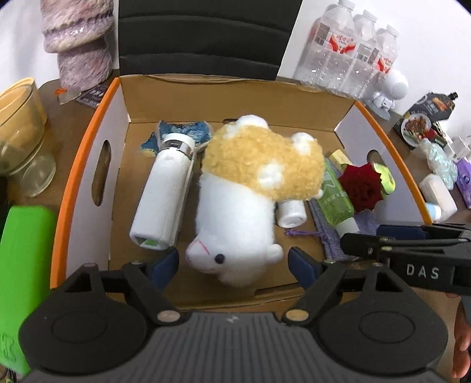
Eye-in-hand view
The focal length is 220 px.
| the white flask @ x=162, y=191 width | 0.03 m |
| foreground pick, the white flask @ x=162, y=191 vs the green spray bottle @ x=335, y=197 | the white flask |
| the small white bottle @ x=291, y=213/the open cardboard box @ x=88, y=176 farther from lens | the small white bottle |
